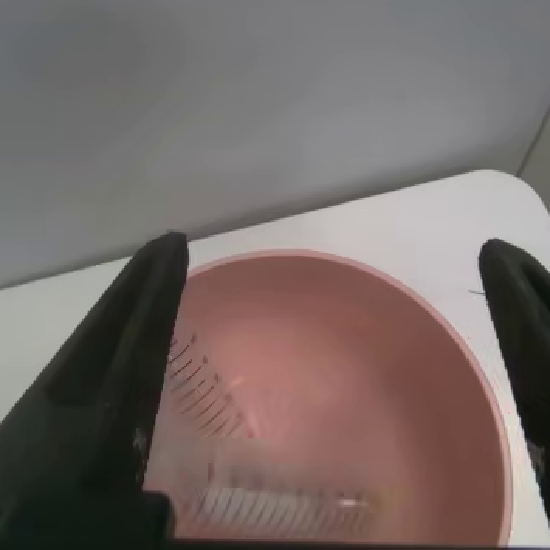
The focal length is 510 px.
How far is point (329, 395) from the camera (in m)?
0.228
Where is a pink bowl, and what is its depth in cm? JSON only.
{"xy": [347, 366], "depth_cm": 22.3}
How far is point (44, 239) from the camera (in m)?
0.261
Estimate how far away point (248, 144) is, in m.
0.238
